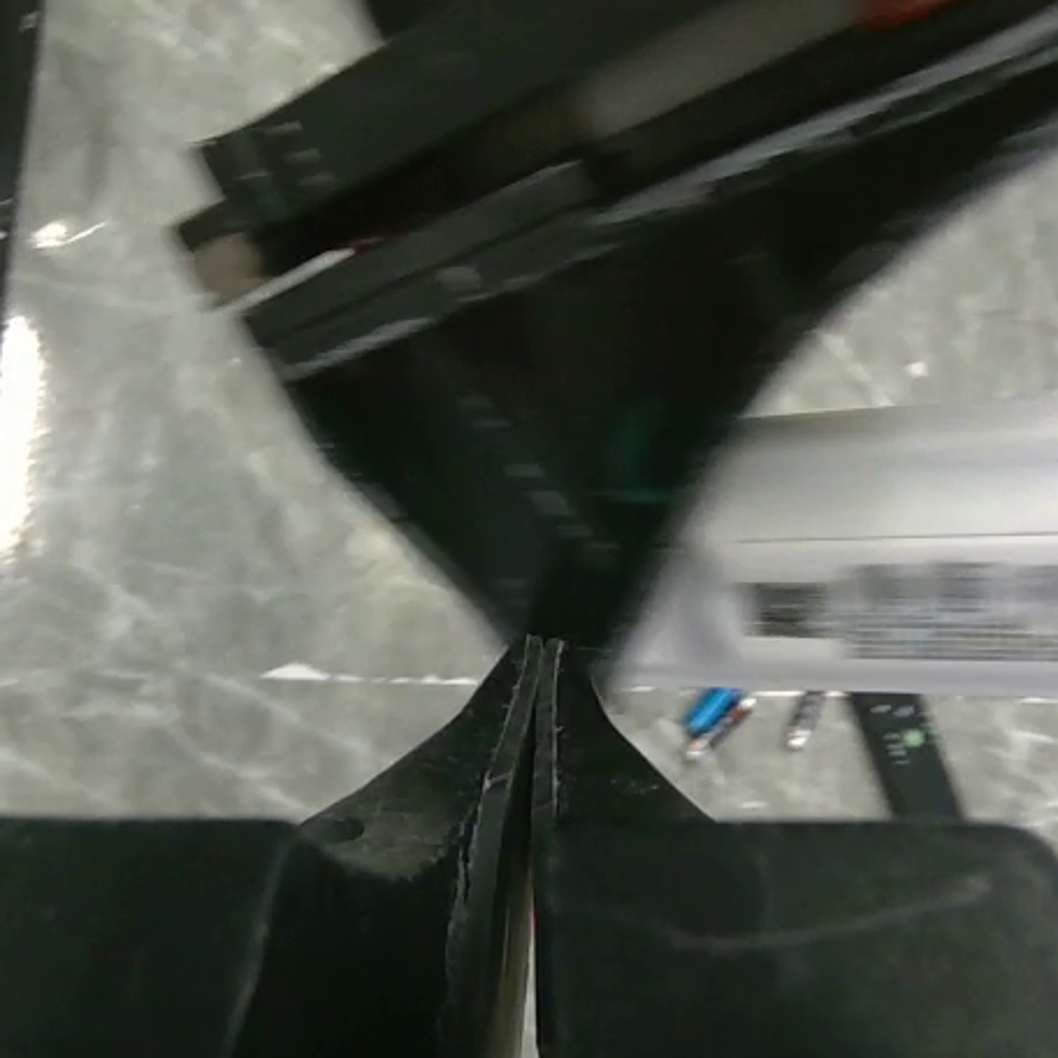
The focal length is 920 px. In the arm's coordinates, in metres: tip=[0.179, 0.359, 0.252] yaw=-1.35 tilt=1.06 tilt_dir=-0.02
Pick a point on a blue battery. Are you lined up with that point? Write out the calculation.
Blue battery: pixel (708, 708)
Going straight down, the gripper lands at: (335, 672)
Offset right in the image ≈ 0.169 m
Offset up in the image ≈ -0.016 m
Image right, in the arm's axes = (cos(yaw), sin(yaw)) = (cos(-1.35), sin(-1.35)) = (0.219, -0.976)
Image up, in the arm's axes = (-sin(yaw), cos(yaw)) = (0.976, 0.219)
Move = offset right × image right + offset up × image up = 0.169 × (0.219, -0.976) + (-0.016) × (0.976, 0.219) = (0.021, -0.168) m
Goal = tip + move = (0.179, 0.359) + (0.021, -0.168) = (0.200, 0.191) m
Length of the move = √(0.021² + (-0.168)²) = 0.169 m
Lined up (within 0.02 m)? 0.169 ≥ 0.02, so no
